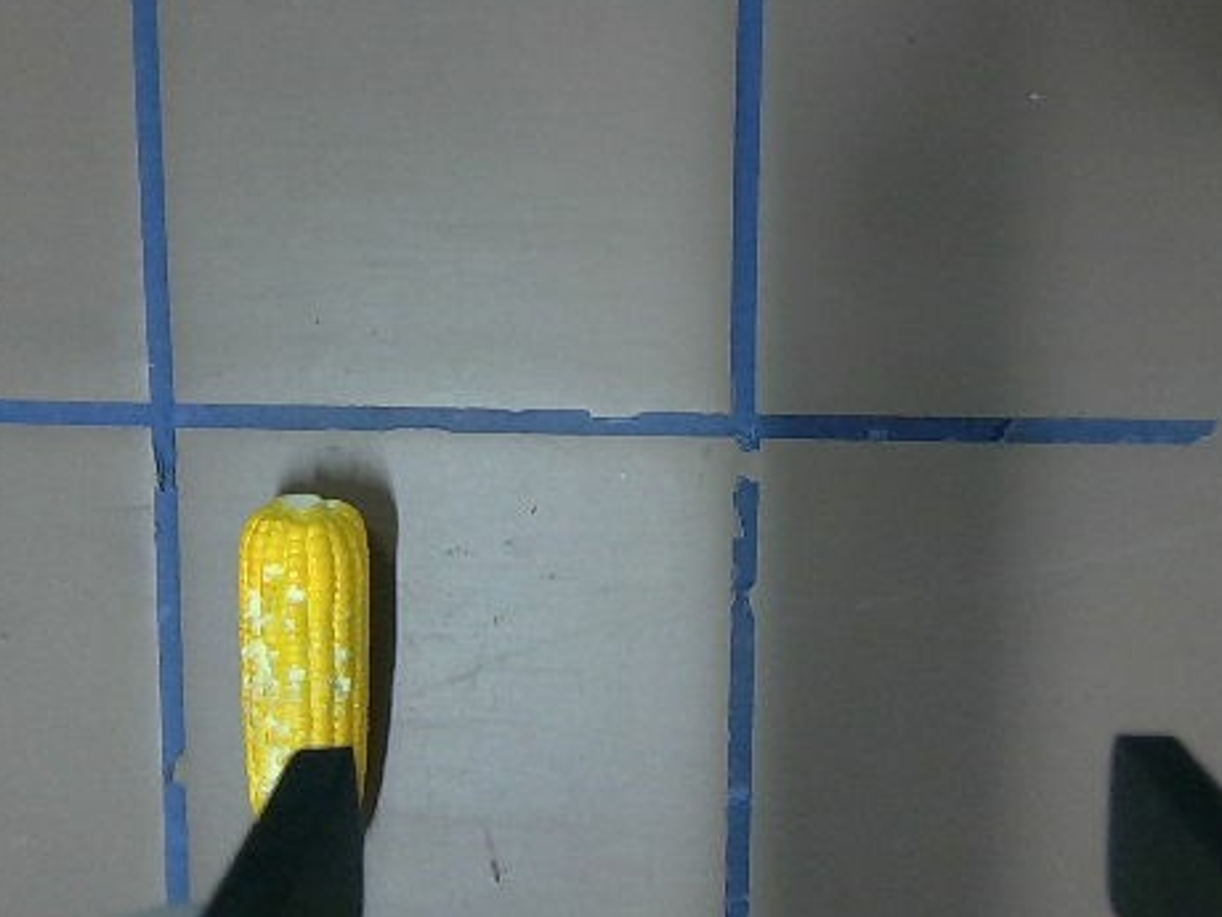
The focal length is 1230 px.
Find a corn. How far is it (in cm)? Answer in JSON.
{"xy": [306, 543], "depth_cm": 46.4}
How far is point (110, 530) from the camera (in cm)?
51.5
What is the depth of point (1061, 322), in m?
0.486
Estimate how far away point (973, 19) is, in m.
0.474
